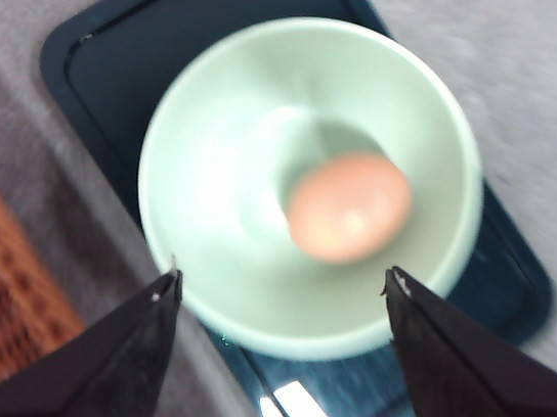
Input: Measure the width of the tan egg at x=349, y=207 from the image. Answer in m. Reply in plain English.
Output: The width of the tan egg at x=349, y=207 is 0.064 meters.
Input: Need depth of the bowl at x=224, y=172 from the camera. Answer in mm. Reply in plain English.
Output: Along the camera's viewing axis, the bowl at x=224, y=172 is 234 millimeters out.
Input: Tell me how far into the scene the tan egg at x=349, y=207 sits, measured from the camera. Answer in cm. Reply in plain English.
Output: The tan egg at x=349, y=207 has a depth from the camera of 22.6 centimeters.
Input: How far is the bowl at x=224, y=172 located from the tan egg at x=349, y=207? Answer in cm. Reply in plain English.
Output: The actual distance between the bowl at x=224, y=172 and the tan egg at x=349, y=207 is close to 6.5 centimeters.
